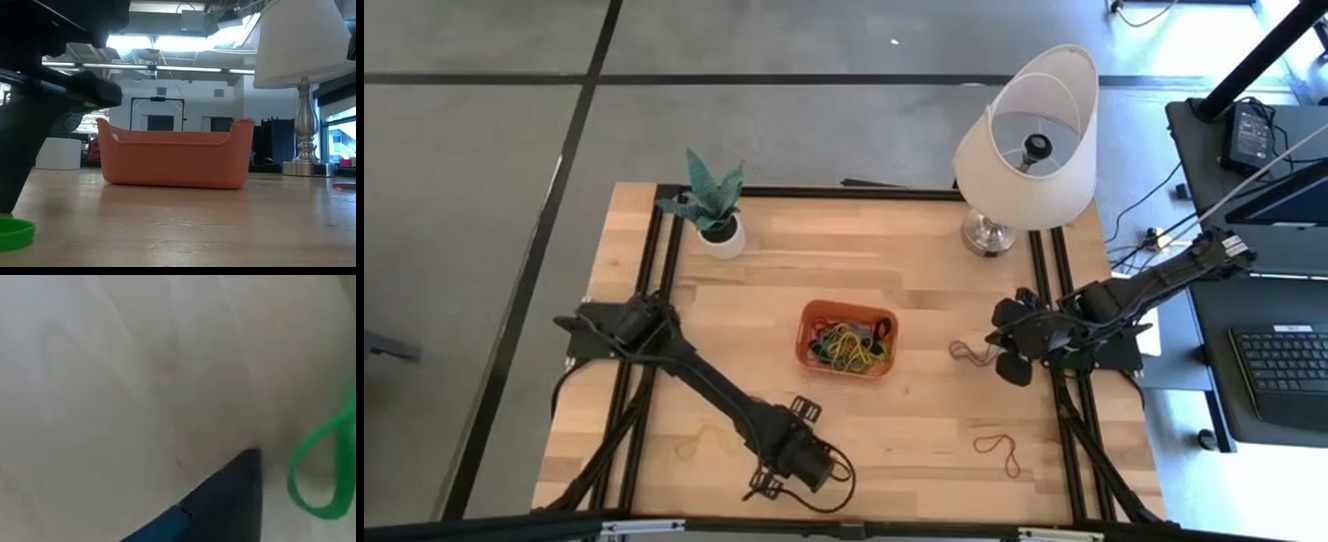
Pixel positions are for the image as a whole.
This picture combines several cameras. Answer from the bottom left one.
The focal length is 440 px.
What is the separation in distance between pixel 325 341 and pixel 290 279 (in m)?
0.015

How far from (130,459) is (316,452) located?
0.044 metres

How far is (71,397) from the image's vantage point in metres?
0.108

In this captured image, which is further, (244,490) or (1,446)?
(1,446)

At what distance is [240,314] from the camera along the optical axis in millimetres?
94

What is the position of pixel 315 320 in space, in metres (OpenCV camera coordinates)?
(0.029, -0.019, 0.091)

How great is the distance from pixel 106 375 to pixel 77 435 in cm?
1.7

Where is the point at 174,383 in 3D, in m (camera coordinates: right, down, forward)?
(0.000, -0.006, 0.102)

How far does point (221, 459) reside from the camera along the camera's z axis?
105 millimetres

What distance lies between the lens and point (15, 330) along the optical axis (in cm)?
10.7

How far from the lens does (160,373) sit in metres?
0.102

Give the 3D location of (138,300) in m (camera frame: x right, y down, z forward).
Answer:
(-0.008, -0.023, 0.098)

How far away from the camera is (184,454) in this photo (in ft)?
0.350

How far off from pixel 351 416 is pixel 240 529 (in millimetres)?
36

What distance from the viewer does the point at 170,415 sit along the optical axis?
0.104 metres

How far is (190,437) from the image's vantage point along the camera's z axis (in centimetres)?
10.5

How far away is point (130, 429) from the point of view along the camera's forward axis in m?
0.107

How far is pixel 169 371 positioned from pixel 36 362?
0.099 feet

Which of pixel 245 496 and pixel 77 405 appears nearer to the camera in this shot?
pixel 245 496

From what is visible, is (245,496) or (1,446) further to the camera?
(1,446)
